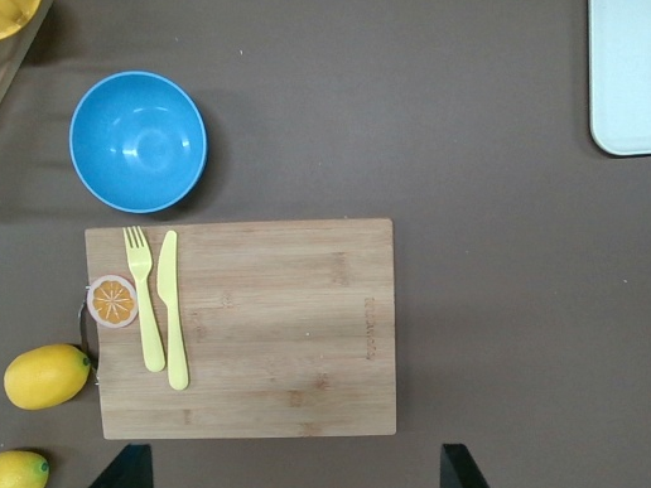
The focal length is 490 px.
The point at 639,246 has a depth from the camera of 20.5in.
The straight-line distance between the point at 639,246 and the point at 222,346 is 18.2in.
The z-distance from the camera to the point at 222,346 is 20.9in.
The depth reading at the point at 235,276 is 20.7in.
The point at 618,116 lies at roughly 20.1in from the camera.
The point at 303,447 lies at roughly 21.5in from the camera.
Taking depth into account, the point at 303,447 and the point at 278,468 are 1.6in apart.
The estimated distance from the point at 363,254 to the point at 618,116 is 11.8in.
